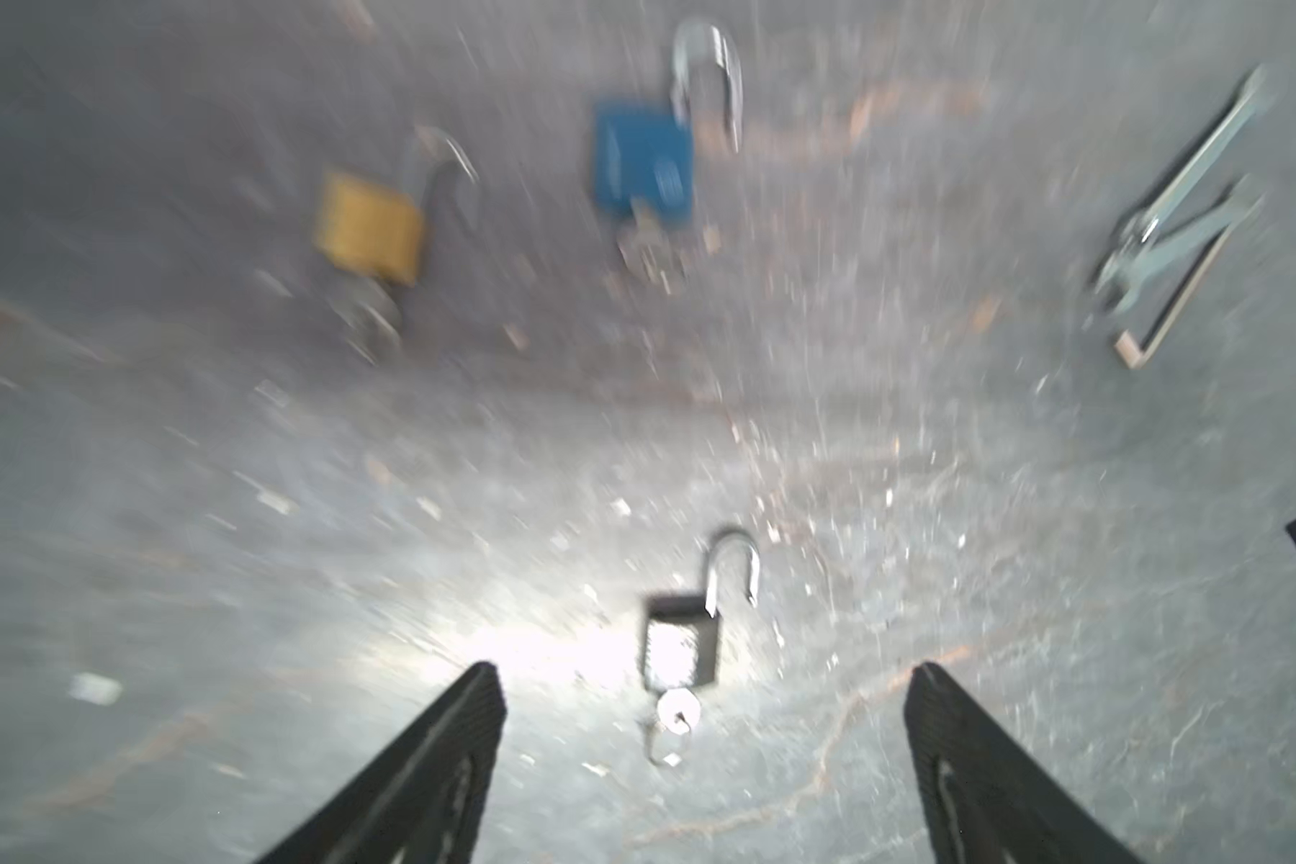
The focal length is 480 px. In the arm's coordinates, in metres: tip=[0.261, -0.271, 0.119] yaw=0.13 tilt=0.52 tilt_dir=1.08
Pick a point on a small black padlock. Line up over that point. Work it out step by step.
Small black padlock: pixel (677, 643)
Going straight down, the gripper lands at: (609, 535)
Offset right in the picture ≈ 0.029 m
Offset up in the picture ≈ -0.048 m
Picture right, in the arm's axes = (cos(yaw), sin(yaw)) = (cos(0.13), sin(0.13)) = (0.992, 0.130)
Picture up, in the arm's axes = (-sin(yaw), cos(yaw)) = (-0.130, 0.992)
Move = offset right × picture right + offset up × picture up = 0.029 × (0.992, 0.130) + (-0.048) × (-0.130, 0.992) = (0.035, -0.044) m
Target = tip + move = (0.261, -0.271) + (0.035, -0.044) = (0.296, -0.315) m
Distance to move = √(0.035² + (-0.044)²) = 0.056 m
Lined up to begin with (within 0.02 m)? 0.056 ≥ 0.02, so no
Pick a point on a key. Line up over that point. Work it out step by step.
Key: pixel (677, 706)
Going straight down, the gripper lands at: (609, 535)
Offset right in the picture ≈ 0.029 m
Offset up in the picture ≈ -0.074 m
Picture right, in the arm's axes = (cos(yaw), sin(yaw)) = (cos(0.13), sin(0.13)) = (0.992, 0.130)
Picture up, in the arm's axes = (-sin(yaw), cos(yaw)) = (-0.130, 0.992)
Move = offset right × picture right + offset up × picture up = 0.029 × (0.992, 0.130) + (-0.074) × (-0.130, 0.992) = (0.038, -0.070) m
Target = tip + move = (0.261, -0.271) + (0.038, -0.070) = (0.299, -0.341) m
Distance to move = √(0.038² + (-0.070)²) = 0.080 m
Lined up to begin with (within 0.02 m)? 0.080 ≥ 0.02, so no
